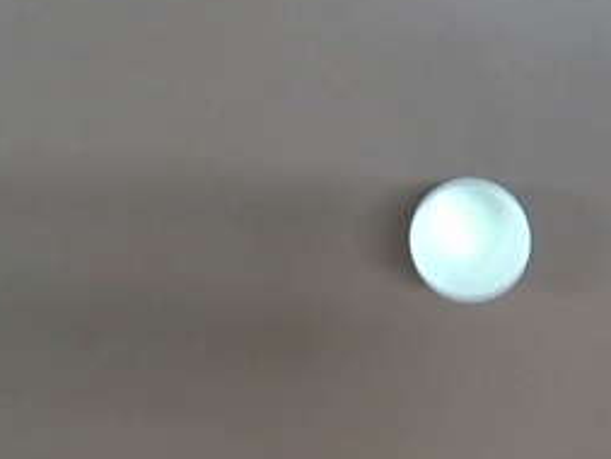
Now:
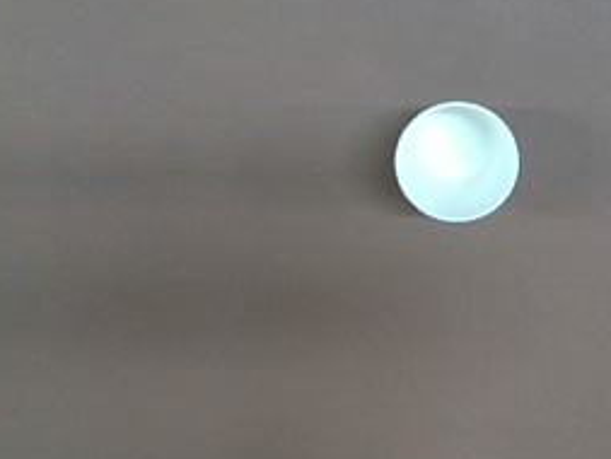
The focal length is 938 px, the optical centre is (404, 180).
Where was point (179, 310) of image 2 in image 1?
[188, 371]
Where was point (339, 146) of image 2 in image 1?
[353, 216]
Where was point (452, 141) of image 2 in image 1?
[465, 219]
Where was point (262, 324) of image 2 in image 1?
[269, 389]
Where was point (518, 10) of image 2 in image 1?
[532, 93]
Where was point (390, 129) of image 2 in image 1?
[404, 203]
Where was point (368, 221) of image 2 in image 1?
[378, 290]
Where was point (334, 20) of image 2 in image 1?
[354, 95]
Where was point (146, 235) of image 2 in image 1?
[159, 296]
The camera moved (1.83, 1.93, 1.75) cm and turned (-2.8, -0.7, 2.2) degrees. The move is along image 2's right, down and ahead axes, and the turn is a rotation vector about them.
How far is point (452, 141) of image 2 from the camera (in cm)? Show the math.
Match in image 1: (465, 219)
Lens distortion: small
Corrected for the turn = (465, 219) rotated by (2.8, 0.7, -2.2) degrees = (477, 171)
Shift in y = 171 - 141 = 30 px
Pixels from centre = 171 - 180 = -9 px
Depth = (focal length * move down - pixels from centre * move ahead) / shift = (938 * 1.93 - (-9) * 1.75) / 30 = (1810.34 - (-15.75)) / 30 = 1826.09 / 30 = 60.9 cm
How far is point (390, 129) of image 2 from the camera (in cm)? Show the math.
Match in image 1: (404, 203)
Lens distortion: small
Corrected for the turn = (404, 203) rotated by (2.8, 0.7, -2.2) degrees = (415, 157)
Shift in y = 157 - 129 = 28 px
Pixels from centre = 157 - 180 = -23 px
Depth = (focal length * move down - pixels from centre * move ahead) / shift = (938 * 1.93 - (-23) * 1.75) / 28 = (1810.34 - (-40.25)) / 28 = 1850.59 / 28 = 66.1 cm
